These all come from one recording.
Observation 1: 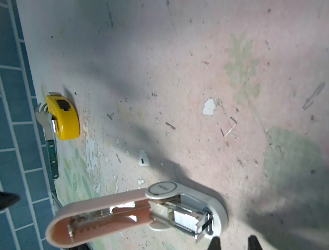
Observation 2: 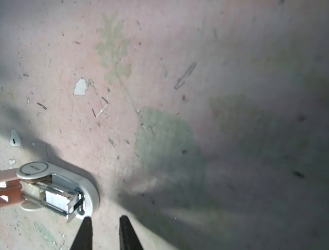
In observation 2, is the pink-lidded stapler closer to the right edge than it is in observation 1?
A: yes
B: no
B
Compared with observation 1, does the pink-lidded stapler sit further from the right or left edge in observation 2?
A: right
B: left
A
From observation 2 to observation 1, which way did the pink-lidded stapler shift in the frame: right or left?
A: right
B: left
A
